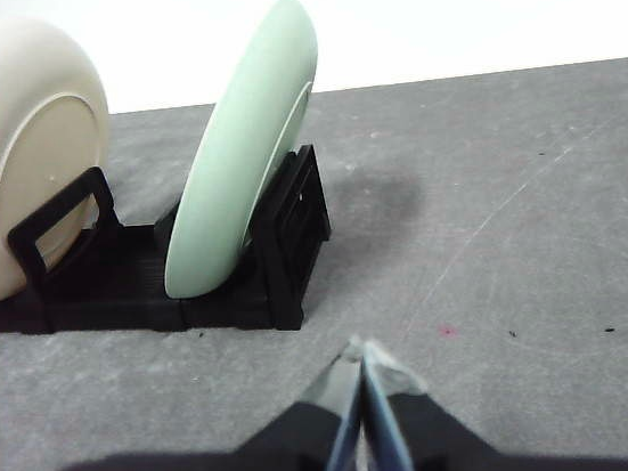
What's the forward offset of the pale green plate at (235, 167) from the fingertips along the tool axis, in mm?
126
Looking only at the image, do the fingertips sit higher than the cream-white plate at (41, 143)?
no
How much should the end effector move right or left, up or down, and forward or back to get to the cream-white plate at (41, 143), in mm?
203 left, then 20 up, then 216 forward
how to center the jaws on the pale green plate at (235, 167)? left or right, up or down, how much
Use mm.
60 left, then 23 up
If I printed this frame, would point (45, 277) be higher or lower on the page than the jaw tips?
higher
